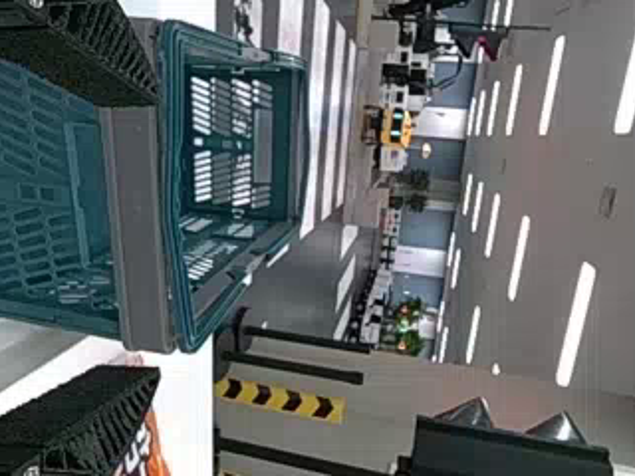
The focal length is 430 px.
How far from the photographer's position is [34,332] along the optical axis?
0.355 metres

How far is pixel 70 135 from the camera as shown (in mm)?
254

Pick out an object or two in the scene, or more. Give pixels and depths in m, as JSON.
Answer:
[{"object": "crate", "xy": [135, 199], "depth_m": 0.241}]

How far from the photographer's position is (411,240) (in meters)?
11.765

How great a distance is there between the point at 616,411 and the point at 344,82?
168.68 inches

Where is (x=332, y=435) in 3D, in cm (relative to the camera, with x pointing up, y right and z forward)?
(-116.0, 8.8, 252.2)

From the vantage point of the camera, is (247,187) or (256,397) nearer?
(247,187)

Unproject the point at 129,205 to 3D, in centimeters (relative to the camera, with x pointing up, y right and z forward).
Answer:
(1.8, -10.5, 24.2)

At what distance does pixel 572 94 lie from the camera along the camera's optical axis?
486.4cm

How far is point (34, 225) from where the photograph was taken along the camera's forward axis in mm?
271

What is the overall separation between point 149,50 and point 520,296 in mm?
6367

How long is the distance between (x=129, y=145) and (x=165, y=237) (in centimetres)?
5.4

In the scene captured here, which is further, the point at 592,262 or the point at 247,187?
the point at 592,262

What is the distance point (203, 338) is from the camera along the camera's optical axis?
0.294 meters

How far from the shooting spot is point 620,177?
3.487m

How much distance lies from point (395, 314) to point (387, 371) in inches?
316.07

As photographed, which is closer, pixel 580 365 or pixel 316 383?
pixel 316 383

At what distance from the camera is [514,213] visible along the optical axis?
674.6 centimetres
